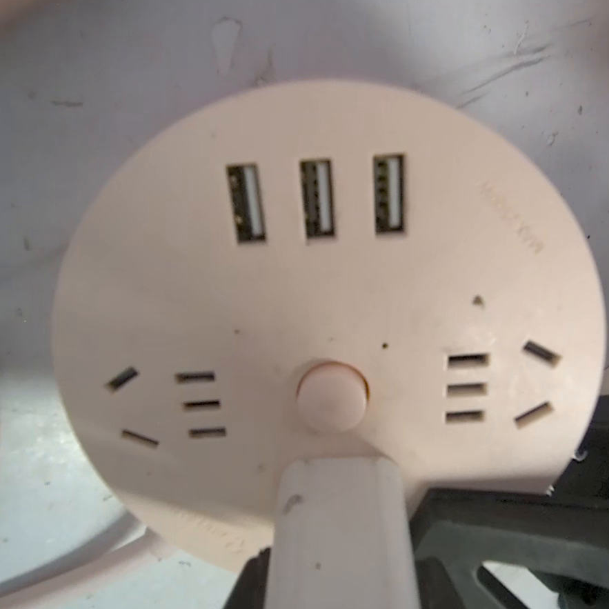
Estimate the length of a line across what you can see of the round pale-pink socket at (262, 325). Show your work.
Physical size ≈ 10.1 cm
Edge pixels: (55, 379), (587, 241)
Size in the image = √((587 − 55)² + (379 − 241)²) = 550 px
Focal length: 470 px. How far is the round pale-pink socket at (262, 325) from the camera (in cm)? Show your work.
Depth = focal length × physical size / size in the image = 470 × 10.1 / 550 = 8.6 cm
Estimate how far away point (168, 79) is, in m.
0.103
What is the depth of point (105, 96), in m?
0.099
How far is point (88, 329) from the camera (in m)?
0.085
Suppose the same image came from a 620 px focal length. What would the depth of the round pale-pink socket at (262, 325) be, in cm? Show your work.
Depth = focal length × physical size / size in the image = 620 × 10.1 / 550 = 11.4 cm
